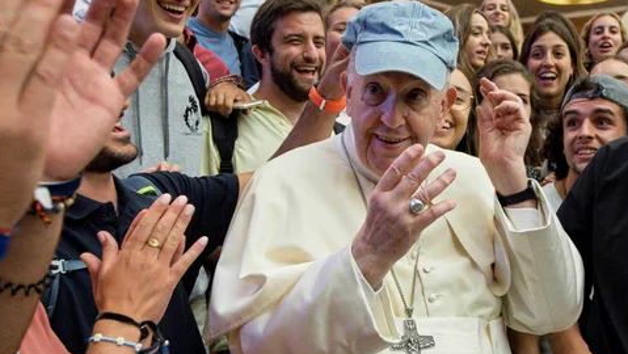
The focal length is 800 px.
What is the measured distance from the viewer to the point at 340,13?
14.5ft

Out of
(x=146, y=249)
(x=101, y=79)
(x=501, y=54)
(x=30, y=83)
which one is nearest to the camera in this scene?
(x=30, y=83)

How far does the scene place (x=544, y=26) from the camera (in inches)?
182

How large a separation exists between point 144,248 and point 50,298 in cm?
33

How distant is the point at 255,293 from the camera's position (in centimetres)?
187

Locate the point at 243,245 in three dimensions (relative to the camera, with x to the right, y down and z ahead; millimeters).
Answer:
(-177, 173, 2012)

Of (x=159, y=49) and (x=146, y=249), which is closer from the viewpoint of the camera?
(x=159, y=49)

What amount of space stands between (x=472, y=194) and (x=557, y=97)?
8.59ft

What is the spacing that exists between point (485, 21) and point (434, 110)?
2808 millimetres

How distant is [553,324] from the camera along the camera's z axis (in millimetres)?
2044

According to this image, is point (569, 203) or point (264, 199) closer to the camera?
point (264, 199)

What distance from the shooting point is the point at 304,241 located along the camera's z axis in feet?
6.57

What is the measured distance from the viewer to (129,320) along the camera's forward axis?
1477mm

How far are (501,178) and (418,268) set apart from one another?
1.02 ft

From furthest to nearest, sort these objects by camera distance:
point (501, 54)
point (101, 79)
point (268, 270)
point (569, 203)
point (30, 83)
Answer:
point (501, 54), point (569, 203), point (268, 270), point (101, 79), point (30, 83)

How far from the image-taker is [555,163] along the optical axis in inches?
134

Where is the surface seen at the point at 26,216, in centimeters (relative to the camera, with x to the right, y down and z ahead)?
(-38, 5, 107)

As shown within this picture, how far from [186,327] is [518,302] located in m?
0.86

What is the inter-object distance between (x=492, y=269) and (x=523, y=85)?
1831 millimetres

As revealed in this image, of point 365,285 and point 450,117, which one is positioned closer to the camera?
point 365,285

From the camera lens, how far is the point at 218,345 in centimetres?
259

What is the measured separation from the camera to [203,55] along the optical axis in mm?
4236

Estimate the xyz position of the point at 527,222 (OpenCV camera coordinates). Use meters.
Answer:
(0.54, 0.11, 2.00)
